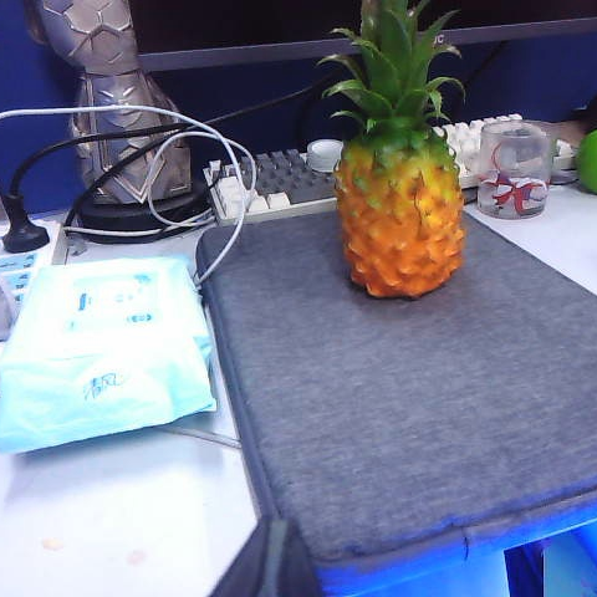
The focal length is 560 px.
Determine whether the wipes pack is positioned to the right of the gripper in the frame. Reply YES or NO.
=> NO
Please estimate how far the wipes pack lies ahead of the gripper tips along its pointing axis. Answer in m. Just the number.
=> 0.215
